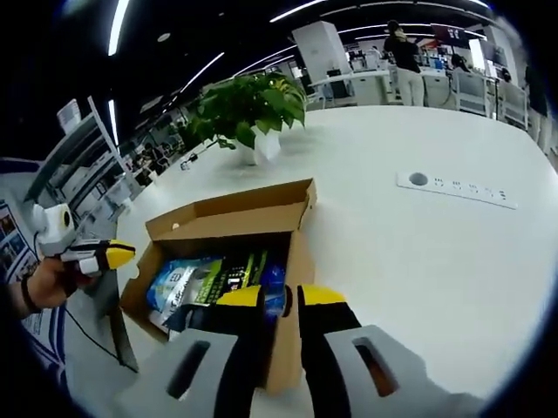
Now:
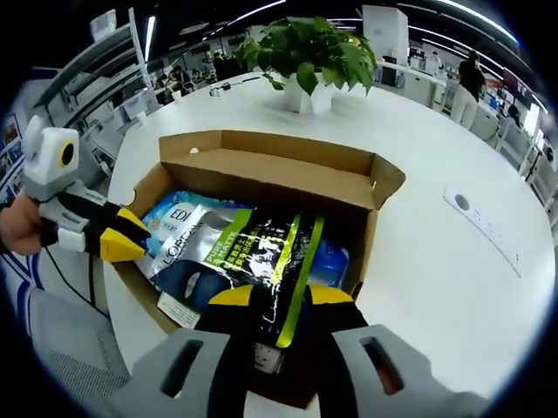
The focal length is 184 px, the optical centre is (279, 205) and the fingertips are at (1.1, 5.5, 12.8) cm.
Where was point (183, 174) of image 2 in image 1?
[171, 246]
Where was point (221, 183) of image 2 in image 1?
[198, 246]
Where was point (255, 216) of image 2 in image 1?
[224, 263]
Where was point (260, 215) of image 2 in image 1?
[227, 261]
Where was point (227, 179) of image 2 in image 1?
[202, 242]
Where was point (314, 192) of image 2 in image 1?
[256, 233]
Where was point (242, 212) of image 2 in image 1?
[216, 262]
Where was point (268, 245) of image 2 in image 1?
[233, 280]
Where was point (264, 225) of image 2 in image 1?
[231, 267]
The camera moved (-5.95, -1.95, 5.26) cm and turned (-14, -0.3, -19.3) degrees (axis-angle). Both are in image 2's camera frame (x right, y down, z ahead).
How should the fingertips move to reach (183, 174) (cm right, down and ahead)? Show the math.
Same point in image 1: (171, 246)
Lens distortion: too large to triangulate
Depth by eye ≈ 22.7 cm
Right of the camera ≈ -13.3 cm
Down from the camera ≈ -4.3 cm
From the fingertips = (right, down, depth) - fingertips = (-13.3, -4.3, 22.7) - (1.1, 5.5, 12.8) = (-14.4, -9.8, 9.9) cm
Between the fingers? no
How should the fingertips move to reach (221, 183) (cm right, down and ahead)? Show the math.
Same point in image 1: (198, 246)
Lens distortion: too large to triangulate
Depth by eye ≈ 20.1 cm
Right of the camera ≈ -6.7 cm
Down from the camera ≈ -2.5 cm
From the fingertips = (right, down, depth) - fingertips = (-6.7, -2.5, 20.1) - (1.1, 5.5, 12.8) = (-7.8, -8.0, 7.3) cm
Between the fingers? no
